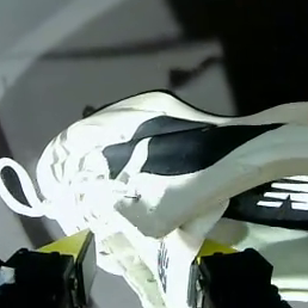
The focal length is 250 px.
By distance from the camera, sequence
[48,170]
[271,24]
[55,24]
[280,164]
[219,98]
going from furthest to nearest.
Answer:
1. [55,24]
2. [48,170]
3. [219,98]
4. [271,24]
5. [280,164]

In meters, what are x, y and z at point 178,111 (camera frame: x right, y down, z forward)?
(0.017, -0.030, 0.176)

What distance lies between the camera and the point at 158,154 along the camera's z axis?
12.3cm

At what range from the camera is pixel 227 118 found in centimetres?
17.0

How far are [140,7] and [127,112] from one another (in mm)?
87

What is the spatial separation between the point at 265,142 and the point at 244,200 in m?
0.06

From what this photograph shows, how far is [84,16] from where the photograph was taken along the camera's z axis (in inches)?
7.92

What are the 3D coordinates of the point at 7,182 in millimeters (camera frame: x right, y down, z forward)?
(-245, 51, 375)

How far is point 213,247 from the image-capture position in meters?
0.10

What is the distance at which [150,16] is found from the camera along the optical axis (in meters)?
0.17

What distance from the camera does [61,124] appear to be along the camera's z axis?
25.9 centimetres

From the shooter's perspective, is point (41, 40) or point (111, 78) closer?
point (111, 78)

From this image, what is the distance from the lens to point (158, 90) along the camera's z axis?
192 mm

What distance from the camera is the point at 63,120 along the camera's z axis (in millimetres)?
255

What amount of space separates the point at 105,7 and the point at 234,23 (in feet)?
0.36

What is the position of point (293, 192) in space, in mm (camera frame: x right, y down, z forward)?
(77, 22, 124)

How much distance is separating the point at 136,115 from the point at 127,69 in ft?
0.18

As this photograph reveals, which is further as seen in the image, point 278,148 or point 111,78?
point 111,78

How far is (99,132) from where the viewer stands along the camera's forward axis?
17.2 cm

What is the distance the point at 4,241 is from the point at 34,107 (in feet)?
1.36

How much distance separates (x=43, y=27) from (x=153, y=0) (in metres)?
0.14

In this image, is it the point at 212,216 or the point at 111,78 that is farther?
the point at 111,78

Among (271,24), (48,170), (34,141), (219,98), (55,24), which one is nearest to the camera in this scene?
(271,24)
